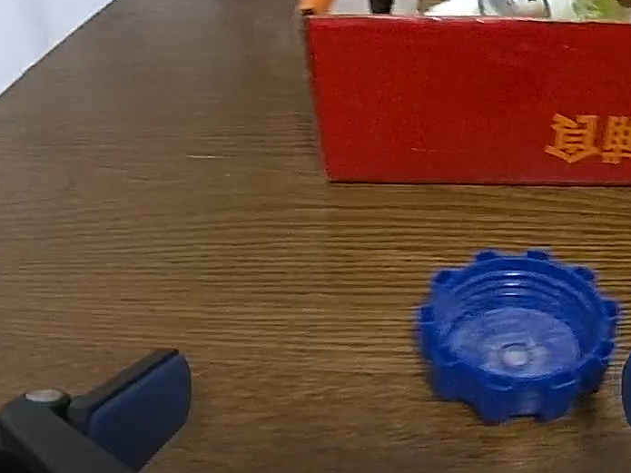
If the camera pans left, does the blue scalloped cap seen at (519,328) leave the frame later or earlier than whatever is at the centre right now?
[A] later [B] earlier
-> B
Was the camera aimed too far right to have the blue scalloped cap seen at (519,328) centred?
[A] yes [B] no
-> B
